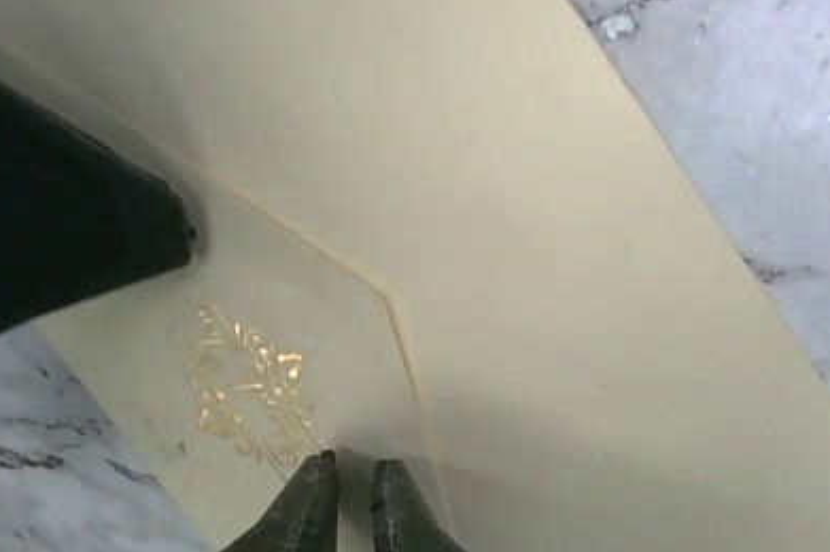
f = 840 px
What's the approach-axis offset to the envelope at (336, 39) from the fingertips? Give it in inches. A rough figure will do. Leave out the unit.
2
